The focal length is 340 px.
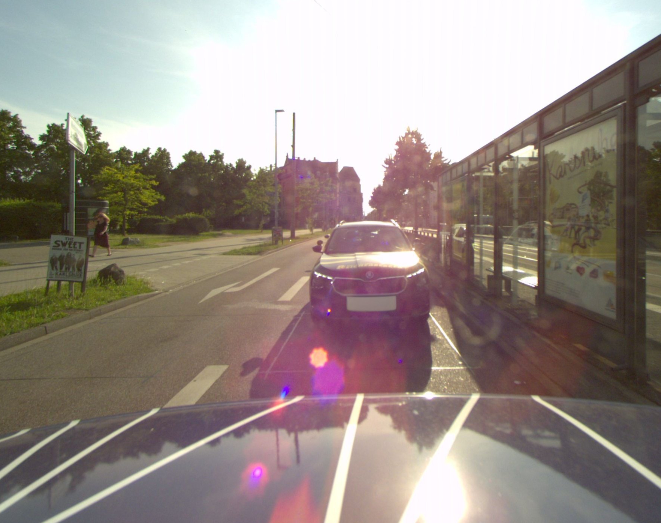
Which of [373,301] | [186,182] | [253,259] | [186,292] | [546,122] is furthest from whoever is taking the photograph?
[186,182]

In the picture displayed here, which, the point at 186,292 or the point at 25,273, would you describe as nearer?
the point at 186,292

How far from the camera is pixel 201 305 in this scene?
24.7ft

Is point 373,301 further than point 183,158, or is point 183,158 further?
point 183,158

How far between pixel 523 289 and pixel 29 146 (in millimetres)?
53027

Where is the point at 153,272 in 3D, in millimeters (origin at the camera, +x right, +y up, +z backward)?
(-5488, -281, -11444)

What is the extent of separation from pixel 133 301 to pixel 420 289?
6138 mm

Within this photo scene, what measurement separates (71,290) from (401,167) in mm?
13124

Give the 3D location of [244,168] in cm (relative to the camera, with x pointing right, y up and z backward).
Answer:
(-1484, 1663, -6062)

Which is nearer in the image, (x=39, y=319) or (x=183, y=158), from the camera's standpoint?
(x=39, y=319)

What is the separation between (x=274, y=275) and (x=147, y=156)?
169 feet

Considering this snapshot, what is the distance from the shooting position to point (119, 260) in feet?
46.1

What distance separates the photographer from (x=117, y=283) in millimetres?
8412

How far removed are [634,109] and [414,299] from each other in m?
3.09

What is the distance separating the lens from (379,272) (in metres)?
4.81

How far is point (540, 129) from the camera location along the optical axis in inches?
143

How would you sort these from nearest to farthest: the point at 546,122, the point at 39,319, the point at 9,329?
the point at 546,122, the point at 9,329, the point at 39,319

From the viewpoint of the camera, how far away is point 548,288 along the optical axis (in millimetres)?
3668

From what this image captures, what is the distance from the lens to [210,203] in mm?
53452

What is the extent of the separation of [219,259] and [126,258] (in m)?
3.46

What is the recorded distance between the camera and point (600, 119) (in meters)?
2.65

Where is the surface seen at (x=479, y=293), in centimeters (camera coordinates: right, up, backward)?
(268, -56, -595)

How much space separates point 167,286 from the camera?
957 cm
